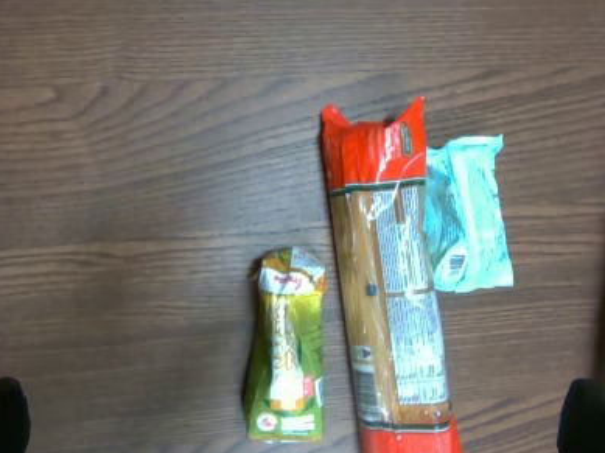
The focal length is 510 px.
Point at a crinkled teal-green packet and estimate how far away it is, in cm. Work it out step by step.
Pixel: (464, 221)
Edge pixels: (459, 138), (472, 290)
Span in pixels = √((472 - 459)² + (290 - 138)²) = 153 px
Real span ≈ 12.2 cm
Distance from the camera = focal length × real span / span in pixels = 510 × 12.2 / 153 = 40.7 cm
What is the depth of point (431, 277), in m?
0.375
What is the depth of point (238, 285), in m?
0.402
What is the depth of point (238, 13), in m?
0.409
